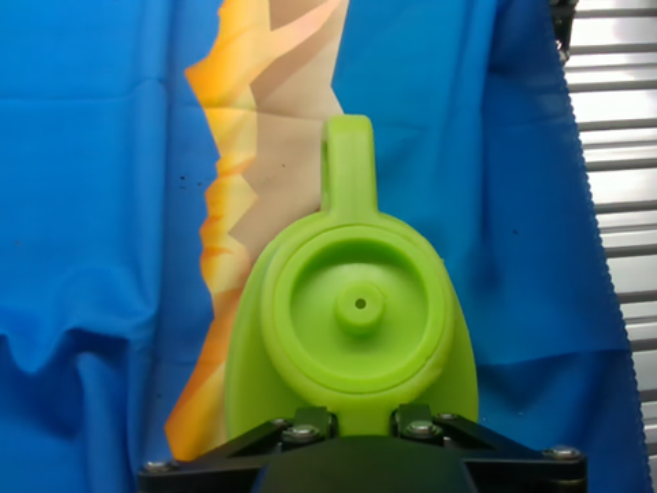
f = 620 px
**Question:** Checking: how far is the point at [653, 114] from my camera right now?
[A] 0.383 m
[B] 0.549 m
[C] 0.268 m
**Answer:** B

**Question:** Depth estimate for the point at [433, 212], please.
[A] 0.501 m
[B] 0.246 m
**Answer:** A

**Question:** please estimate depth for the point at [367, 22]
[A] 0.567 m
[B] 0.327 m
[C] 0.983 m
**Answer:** A

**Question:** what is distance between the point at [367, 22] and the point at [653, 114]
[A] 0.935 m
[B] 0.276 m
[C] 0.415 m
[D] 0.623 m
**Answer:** B

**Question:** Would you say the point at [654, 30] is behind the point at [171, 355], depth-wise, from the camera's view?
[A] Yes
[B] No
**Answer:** A

